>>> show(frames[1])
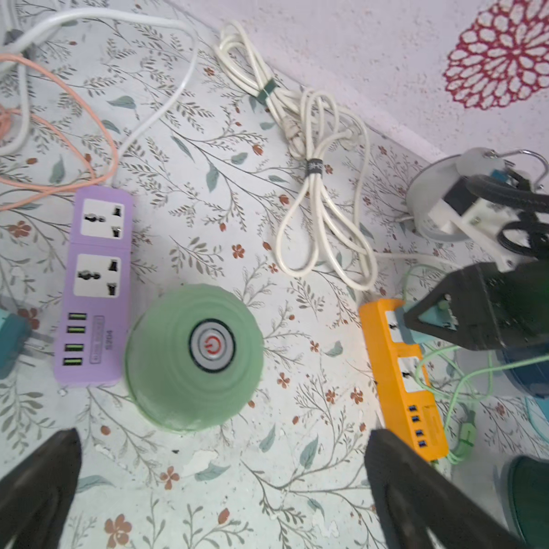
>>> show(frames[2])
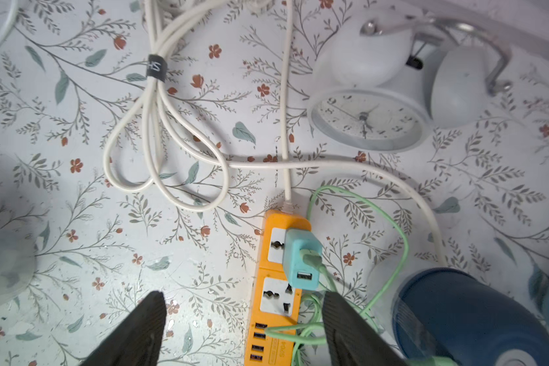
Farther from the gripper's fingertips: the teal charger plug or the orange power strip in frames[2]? the orange power strip
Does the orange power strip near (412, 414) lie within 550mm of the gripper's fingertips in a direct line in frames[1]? yes
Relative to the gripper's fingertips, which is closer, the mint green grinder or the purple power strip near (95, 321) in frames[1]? the mint green grinder
